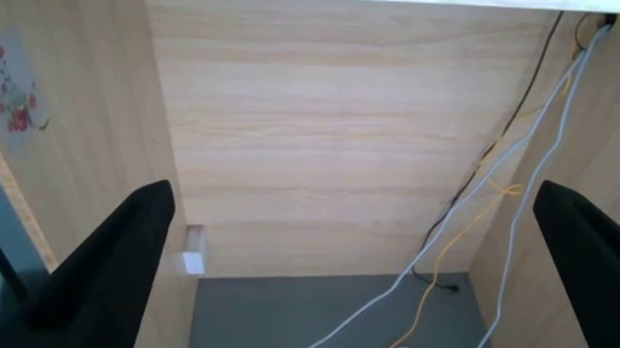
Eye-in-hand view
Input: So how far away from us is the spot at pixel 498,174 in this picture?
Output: 108 cm
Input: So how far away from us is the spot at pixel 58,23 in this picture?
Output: 49 cm
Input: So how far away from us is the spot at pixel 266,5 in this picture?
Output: 81 cm
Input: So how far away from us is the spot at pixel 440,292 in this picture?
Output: 126 cm
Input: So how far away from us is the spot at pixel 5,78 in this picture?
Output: 39 cm
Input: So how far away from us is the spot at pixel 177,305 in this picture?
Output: 102 cm
